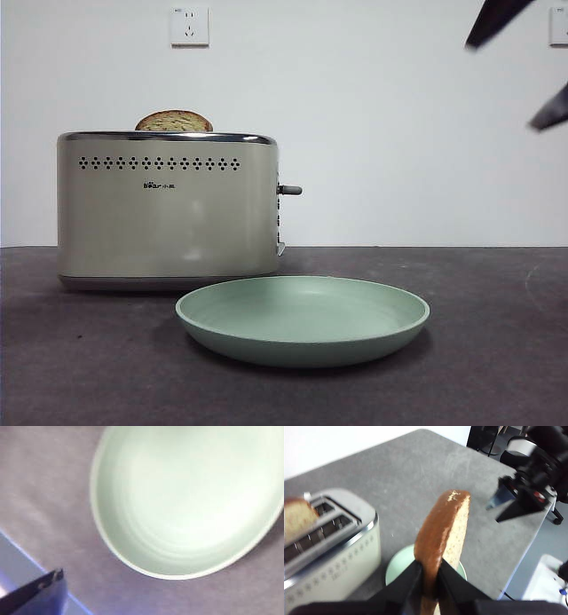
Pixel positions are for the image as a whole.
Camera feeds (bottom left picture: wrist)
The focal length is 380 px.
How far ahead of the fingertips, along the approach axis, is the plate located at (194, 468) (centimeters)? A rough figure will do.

22

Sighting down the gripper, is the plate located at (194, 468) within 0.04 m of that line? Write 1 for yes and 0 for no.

1

